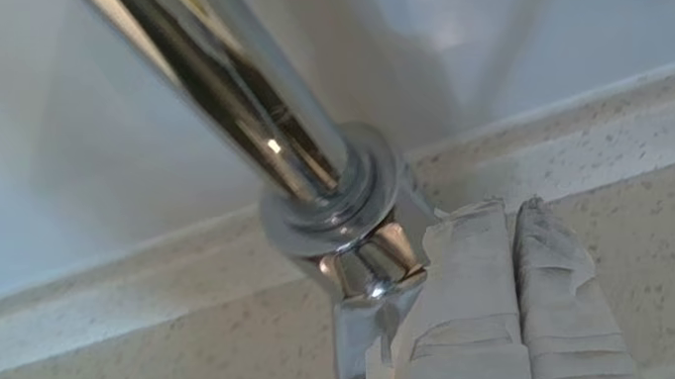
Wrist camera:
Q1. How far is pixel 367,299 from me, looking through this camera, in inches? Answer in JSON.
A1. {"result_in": 7.0}

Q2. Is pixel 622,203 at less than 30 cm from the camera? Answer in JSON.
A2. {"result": true}

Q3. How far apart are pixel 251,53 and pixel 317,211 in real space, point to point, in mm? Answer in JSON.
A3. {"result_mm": 45}

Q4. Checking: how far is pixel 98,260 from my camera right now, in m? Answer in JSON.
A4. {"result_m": 0.266}

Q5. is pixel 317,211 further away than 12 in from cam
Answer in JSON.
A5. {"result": false}

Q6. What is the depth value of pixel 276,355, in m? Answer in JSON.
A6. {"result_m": 0.263}

